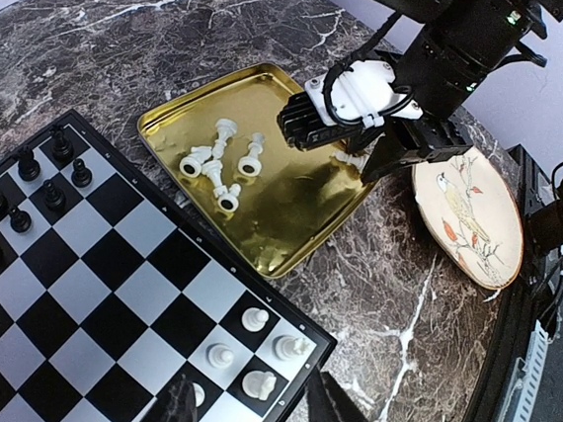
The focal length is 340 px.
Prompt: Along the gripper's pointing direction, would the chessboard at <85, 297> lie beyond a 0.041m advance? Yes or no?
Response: Yes

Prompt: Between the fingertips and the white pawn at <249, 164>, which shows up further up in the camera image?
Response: The white pawn at <249, 164>

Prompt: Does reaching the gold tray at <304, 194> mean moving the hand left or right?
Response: Right

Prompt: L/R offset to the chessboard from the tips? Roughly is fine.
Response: 0.10m to the left

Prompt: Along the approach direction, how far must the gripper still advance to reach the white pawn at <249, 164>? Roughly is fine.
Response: Roughly 0.21m

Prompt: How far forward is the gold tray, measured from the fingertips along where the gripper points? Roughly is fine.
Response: Roughly 0.21m

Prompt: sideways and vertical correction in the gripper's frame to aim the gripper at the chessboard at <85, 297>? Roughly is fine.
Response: 0.10m to the left, 0.04m down

